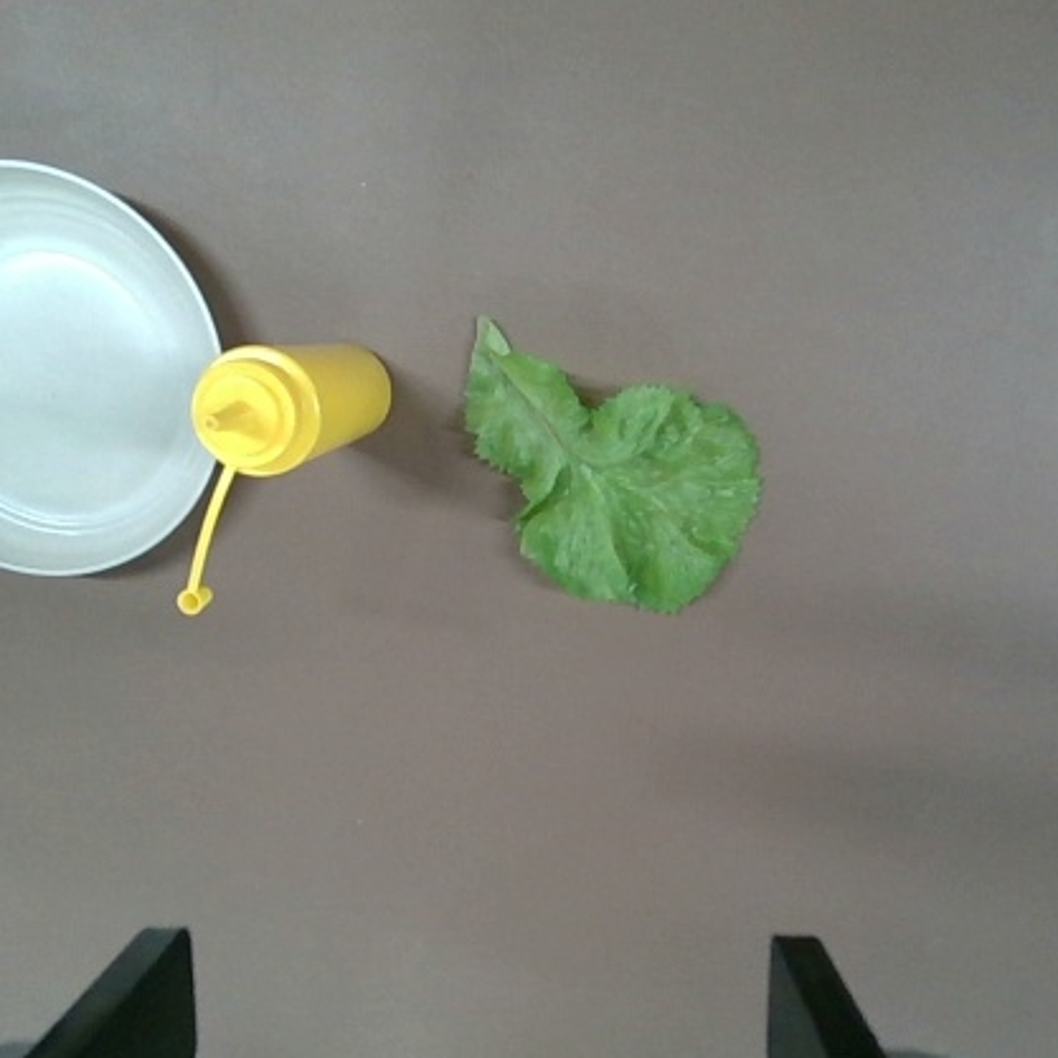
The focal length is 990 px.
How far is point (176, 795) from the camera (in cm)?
56.0
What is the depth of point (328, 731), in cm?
54.3
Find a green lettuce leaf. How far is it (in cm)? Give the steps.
Location: (640, 483)
Edge pixels: (474, 436), (741, 533)
Apparent size = √((741 − 474)² + (533 − 436)²) = 284 px
Actual size ≈ 14.2 cm
Distance from the camera = focal length × actual size ÷ apparent size = 990 × 14.2 ÷ 284 = 49.5 cm
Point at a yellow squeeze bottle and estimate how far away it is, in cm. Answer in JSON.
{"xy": [275, 407], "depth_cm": 34.7}
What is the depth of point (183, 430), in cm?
49.4
